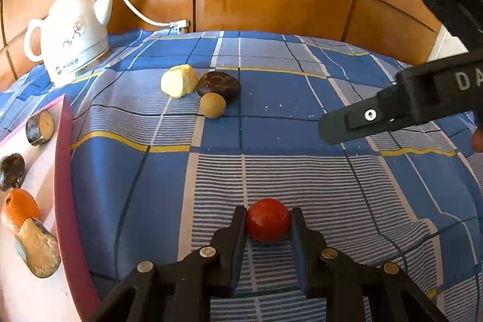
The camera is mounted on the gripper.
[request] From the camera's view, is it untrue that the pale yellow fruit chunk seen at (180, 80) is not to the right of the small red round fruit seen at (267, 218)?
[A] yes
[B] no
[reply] B
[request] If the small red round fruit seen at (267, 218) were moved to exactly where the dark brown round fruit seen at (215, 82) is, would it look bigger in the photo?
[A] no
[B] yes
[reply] A
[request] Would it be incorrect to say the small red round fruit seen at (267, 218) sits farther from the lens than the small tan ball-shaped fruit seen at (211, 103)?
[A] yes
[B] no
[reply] A
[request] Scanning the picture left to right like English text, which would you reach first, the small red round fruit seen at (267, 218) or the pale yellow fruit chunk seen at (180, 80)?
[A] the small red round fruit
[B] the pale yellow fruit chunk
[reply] B
